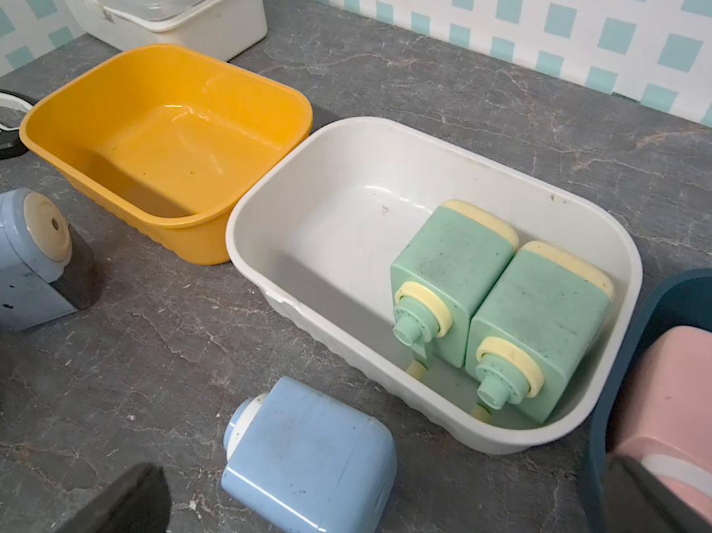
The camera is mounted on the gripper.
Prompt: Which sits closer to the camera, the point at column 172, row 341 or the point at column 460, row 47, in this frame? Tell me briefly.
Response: Going with the point at column 172, row 341.

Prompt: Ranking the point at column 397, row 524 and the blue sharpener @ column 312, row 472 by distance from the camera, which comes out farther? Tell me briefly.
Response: My answer is the point at column 397, row 524.

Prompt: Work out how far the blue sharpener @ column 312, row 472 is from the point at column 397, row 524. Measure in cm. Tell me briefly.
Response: Approximately 8.7 cm.

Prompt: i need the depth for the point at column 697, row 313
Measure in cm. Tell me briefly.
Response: Close to 25.6 cm.

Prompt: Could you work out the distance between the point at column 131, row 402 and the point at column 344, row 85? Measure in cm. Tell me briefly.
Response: Around 36.5 cm, point to point.

